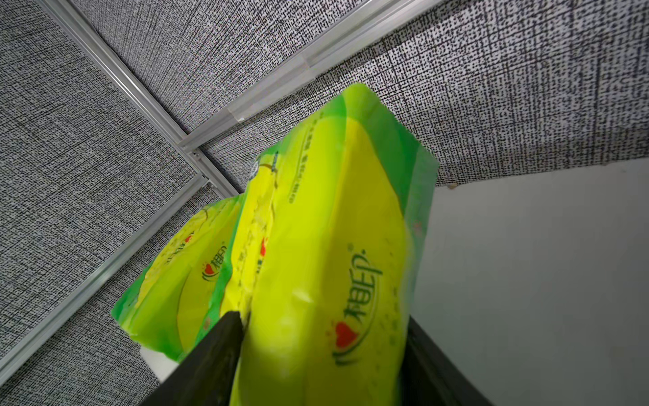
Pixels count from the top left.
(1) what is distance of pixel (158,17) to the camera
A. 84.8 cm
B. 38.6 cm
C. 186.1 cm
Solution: B
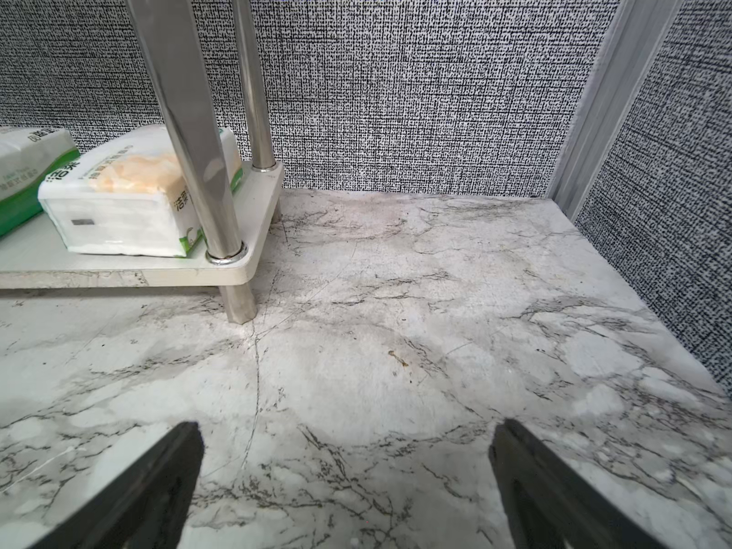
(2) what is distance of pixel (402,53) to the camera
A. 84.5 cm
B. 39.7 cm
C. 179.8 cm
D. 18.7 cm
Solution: B
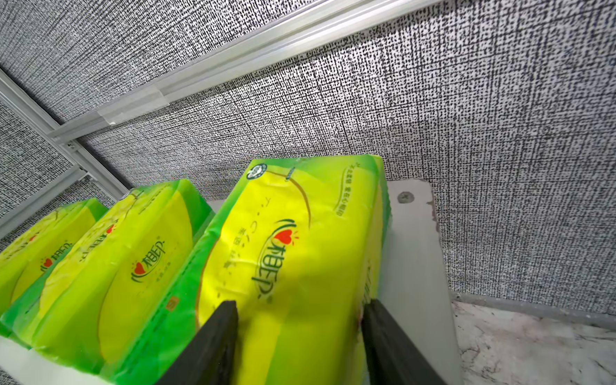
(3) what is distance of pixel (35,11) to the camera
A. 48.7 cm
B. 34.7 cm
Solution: B
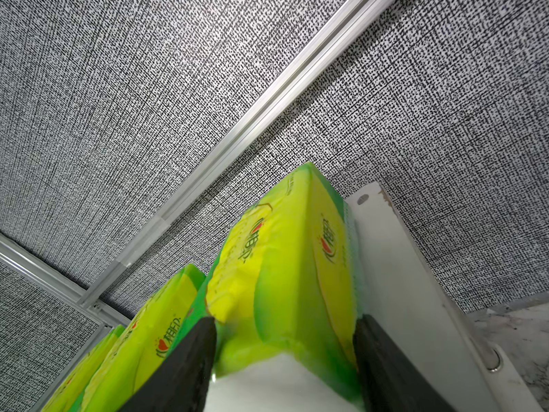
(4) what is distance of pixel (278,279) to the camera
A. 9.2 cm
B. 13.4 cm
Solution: A
